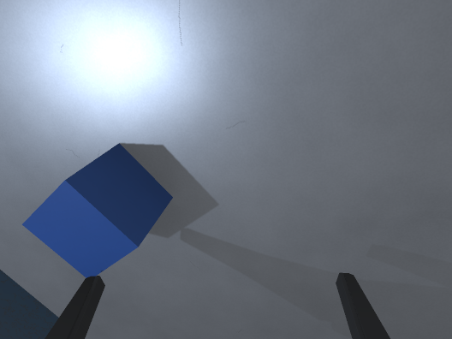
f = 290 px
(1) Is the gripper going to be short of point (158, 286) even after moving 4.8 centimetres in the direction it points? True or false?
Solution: False.
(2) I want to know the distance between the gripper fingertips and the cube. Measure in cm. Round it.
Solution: 6
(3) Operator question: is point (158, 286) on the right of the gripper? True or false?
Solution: False.
